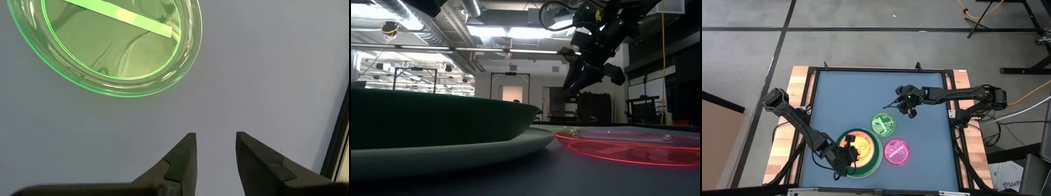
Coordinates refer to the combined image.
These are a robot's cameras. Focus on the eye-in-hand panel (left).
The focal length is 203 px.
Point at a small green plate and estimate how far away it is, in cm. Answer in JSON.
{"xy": [114, 43], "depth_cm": 17.9}
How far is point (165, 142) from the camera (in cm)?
19.9
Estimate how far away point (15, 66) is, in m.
0.144
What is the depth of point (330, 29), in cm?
38.4
